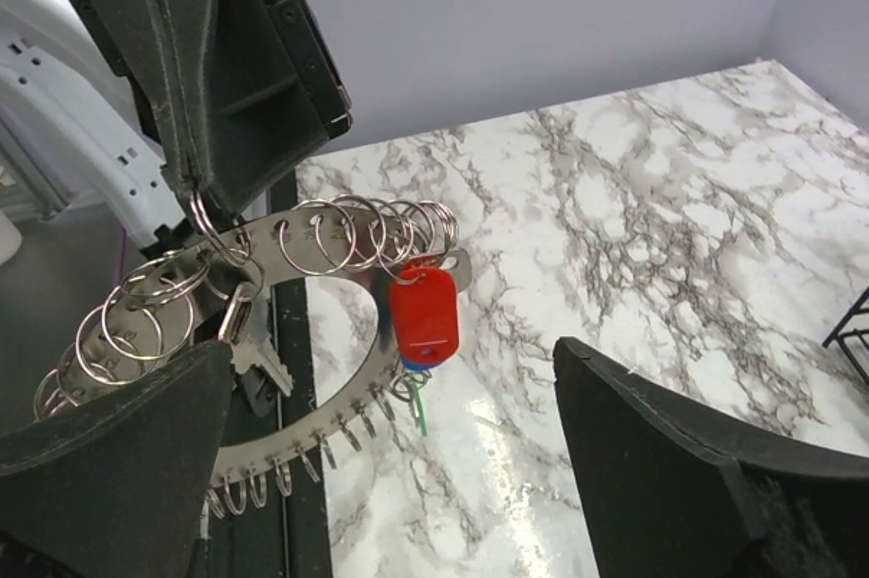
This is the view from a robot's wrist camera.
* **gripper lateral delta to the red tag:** 0.4 inches to the right.
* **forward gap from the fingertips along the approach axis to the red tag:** 1.2 inches.
